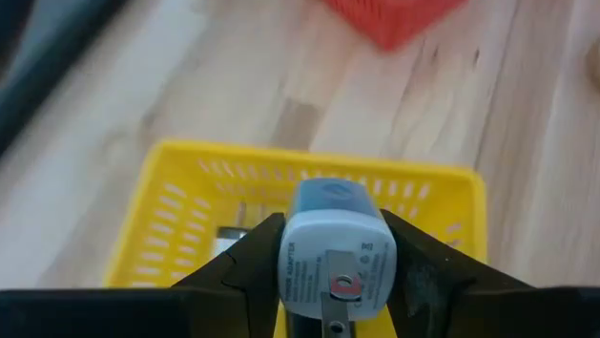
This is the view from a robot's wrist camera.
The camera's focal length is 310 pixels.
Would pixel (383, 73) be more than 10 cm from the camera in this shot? Yes
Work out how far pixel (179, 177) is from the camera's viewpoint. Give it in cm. 16.7 cm
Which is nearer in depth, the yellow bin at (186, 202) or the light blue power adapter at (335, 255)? The light blue power adapter
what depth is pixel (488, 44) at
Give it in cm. 21.3 cm
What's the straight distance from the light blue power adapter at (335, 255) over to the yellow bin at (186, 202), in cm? 12.1 cm
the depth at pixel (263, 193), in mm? 177 mm
